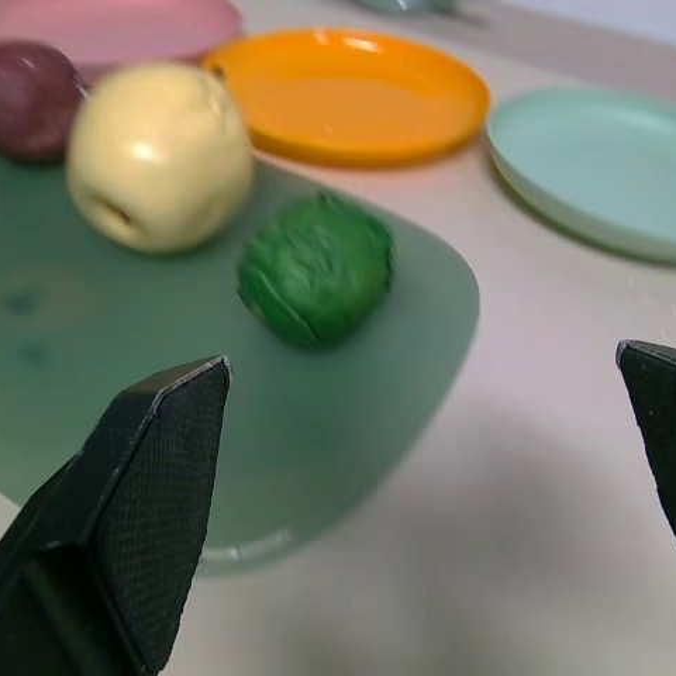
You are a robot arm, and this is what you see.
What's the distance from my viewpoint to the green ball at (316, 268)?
0.192 metres

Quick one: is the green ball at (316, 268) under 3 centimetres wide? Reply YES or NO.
NO

